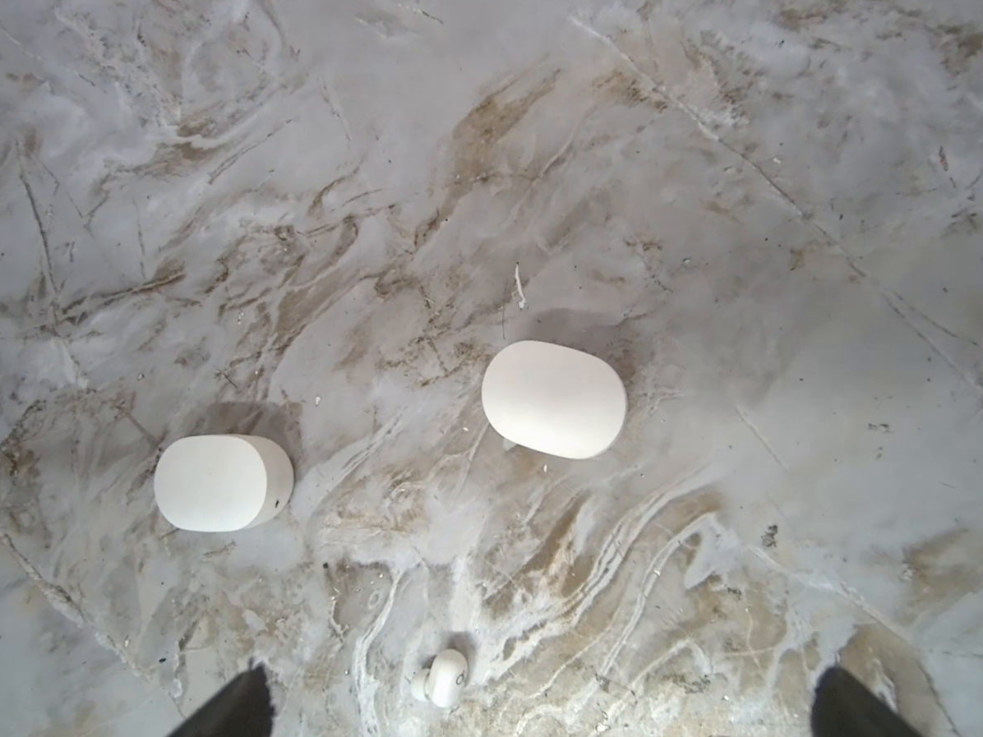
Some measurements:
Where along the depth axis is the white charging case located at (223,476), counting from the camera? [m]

0.247 metres.

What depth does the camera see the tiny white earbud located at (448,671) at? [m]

0.234 metres.

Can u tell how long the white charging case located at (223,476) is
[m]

0.063 metres.

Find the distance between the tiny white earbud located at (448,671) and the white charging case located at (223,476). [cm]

12.8 centimetres.

